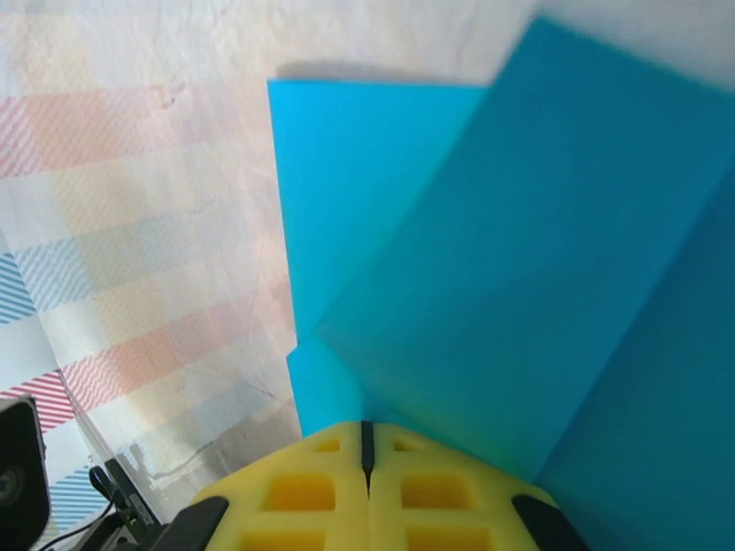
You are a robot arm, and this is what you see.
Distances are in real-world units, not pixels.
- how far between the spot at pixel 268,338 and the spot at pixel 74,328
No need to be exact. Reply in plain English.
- It's about 13 in.
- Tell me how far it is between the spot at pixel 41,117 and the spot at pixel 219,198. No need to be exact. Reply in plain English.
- Somewhere around 6 in.
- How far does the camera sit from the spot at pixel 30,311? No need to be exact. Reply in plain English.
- 23 in, roughly.
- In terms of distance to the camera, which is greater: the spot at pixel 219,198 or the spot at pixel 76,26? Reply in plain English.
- The spot at pixel 76,26 is further away.
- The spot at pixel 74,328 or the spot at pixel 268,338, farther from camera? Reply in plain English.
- The spot at pixel 74,328 is further.
